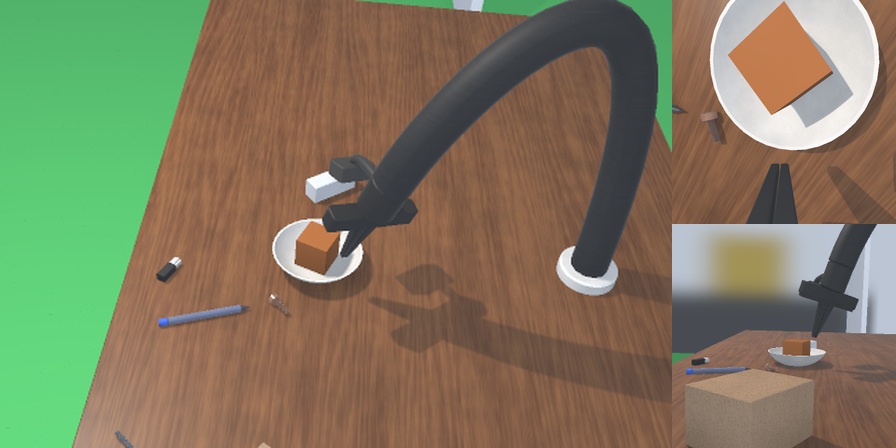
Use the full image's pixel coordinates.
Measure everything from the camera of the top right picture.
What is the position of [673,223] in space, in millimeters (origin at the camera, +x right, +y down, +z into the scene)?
(-153, 157, 251)

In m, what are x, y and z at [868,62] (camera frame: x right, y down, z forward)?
(0.062, -0.037, 0.116)

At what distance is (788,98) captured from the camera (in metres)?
0.109

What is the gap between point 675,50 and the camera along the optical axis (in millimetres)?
194

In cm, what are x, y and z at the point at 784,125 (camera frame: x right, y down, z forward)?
(0.0, 1.3, 15.8)

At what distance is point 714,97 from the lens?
191mm

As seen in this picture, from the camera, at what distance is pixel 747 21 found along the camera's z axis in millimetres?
147

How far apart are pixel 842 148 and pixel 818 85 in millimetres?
66

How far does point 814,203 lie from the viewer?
179 millimetres

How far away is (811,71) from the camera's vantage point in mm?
102

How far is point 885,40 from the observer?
131 mm

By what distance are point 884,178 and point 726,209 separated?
0.191 meters

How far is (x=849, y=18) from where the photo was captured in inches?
4.65

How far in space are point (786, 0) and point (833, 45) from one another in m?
0.052

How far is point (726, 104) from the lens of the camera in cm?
15.4
